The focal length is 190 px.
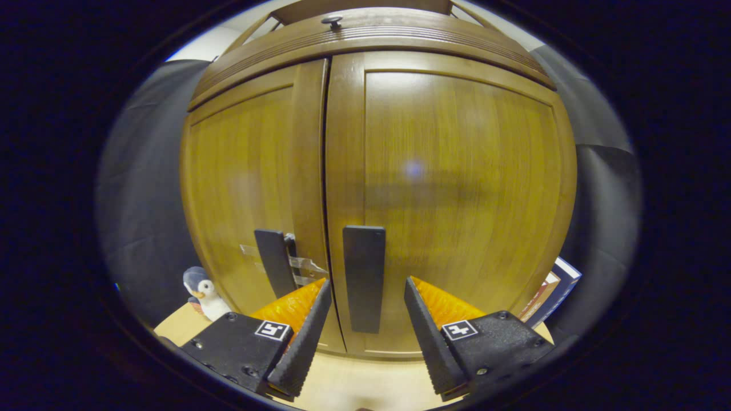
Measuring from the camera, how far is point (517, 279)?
158mm

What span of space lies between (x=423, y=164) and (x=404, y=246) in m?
0.082

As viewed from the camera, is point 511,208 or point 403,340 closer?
point 511,208

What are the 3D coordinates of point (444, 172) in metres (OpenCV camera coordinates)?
(0.061, -0.034, 0.135)

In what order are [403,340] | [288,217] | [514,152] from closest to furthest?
[514,152] → [288,217] → [403,340]

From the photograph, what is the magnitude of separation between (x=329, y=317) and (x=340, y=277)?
3.63 inches

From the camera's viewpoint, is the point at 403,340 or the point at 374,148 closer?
the point at 374,148

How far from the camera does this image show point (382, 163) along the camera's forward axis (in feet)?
0.460

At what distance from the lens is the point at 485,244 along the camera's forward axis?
0.487 ft

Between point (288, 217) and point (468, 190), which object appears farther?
point (288, 217)

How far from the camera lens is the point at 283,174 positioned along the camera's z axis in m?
0.154

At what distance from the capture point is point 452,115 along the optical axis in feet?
0.391

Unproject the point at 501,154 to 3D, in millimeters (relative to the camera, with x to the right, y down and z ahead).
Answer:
(115, -53, 121)

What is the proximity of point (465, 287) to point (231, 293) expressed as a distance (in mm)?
385

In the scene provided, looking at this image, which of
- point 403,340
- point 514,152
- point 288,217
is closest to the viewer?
point 514,152

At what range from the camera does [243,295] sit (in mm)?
238

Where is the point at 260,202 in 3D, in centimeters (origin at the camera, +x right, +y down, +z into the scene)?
(-11.0, -0.8, 16.6)

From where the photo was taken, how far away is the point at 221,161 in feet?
0.520

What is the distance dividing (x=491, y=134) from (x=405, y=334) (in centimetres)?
29.5

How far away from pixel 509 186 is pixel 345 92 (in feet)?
0.558

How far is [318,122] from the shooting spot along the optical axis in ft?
0.442

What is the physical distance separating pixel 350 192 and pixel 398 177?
0.135 ft

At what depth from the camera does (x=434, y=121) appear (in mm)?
124
